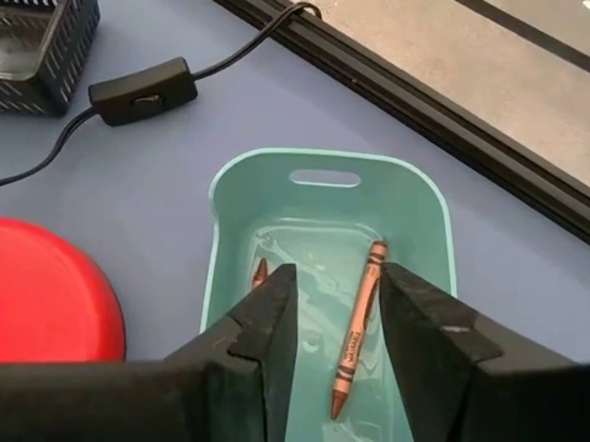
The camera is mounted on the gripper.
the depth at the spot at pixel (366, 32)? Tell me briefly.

Close to 1358 millimeters.

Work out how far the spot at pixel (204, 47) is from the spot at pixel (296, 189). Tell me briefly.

Best guess: 146 millimeters.

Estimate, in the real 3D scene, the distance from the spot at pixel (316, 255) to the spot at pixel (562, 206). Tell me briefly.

About 144 millimeters apart.

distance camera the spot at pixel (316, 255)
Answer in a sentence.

The spot at pixel (316, 255) sits about 222 millimeters away.

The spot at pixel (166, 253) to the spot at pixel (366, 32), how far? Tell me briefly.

About 1351 millimeters, straight-line.

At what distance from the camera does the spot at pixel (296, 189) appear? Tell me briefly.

204 millimeters, roughly.

